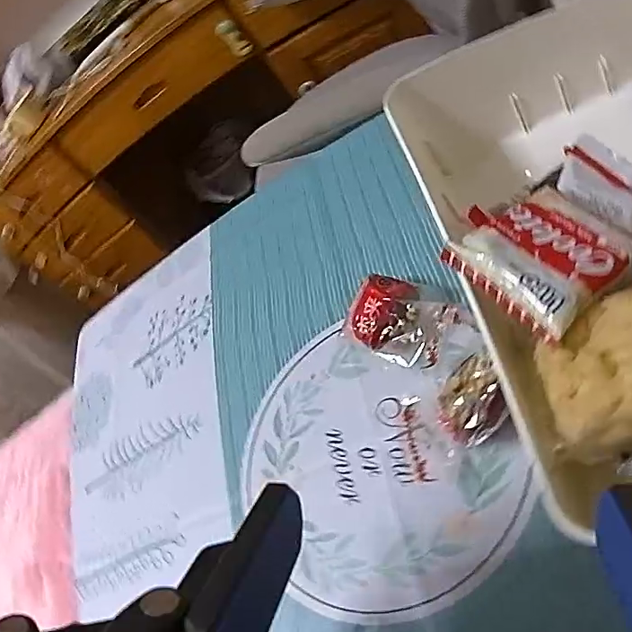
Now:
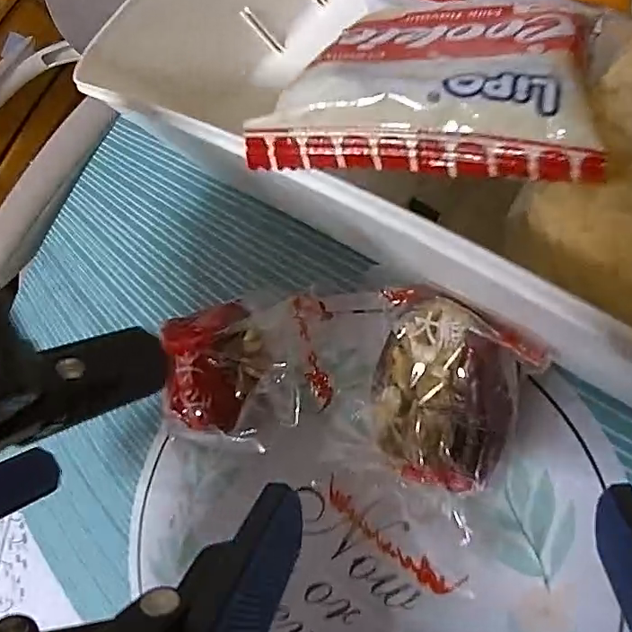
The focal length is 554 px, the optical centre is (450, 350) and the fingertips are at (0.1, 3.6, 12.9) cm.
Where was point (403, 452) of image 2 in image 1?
[445, 409]
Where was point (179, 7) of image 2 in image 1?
[472, 76]
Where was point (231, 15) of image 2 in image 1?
[503, 94]
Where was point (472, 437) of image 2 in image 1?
[476, 422]
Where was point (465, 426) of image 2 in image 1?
[476, 415]
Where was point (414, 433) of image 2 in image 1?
[454, 403]
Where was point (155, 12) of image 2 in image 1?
[455, 74]
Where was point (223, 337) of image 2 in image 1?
[399, 303]
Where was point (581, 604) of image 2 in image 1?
[480, 533]
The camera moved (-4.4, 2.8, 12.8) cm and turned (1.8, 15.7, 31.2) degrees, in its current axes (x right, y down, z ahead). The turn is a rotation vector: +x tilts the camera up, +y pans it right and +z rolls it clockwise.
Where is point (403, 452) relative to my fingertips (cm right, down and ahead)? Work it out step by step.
Match in image 1: (445, 409)
Lens distortion: small
Without the rotation = (445, 409) rotated by (-1.8, -15.7, -31.2) degrees = (334, 463)
Shift in x = 334 - 403 = -69 px
Pixels from centre = 334 - 450 = -116 px
Depth = (focal length * move right - pixels from centre * move ahead) / shift = (554 * (-4.4) - (-116) * 12.8) / (-69) = (-2437.6 - (-1484.8)) / (-69) = -952.8 / (-69) = 13.8 cm
Right of the camera = (x - centre x) * depth / focal length = (403 - 450) * 13.8 / 554 = -1.2 cm
Down from the camera = (y - centre y) * depth / focal length = (452 - 350) * 13.8 / 554 = 2.5 cm
Offset = (right, down, depth) - fingertips = (-1.2, 2.5, 13.8) - (0.1, 3.6, 12.9) = (-1.3, -1.1, 0.9) cm
Would the fingertips close on that exact spot? maybe
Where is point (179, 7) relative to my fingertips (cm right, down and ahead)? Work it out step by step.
Match in image 1: (472, 76)
Lens distortion: too large to triangulate
Estimated depth ~ 19.6 cm
Right of the camera ~ -12.5 cm
Down from the camera ~ -15.8 cm
Offset = (right, down, depth) - fingertips = (-12.5, -15.8, 19.6) - (0.1, 3.6, 12.9) = (-12.6, -19.4, 6.7) cm
Would the fingertips close on that exact spot? no
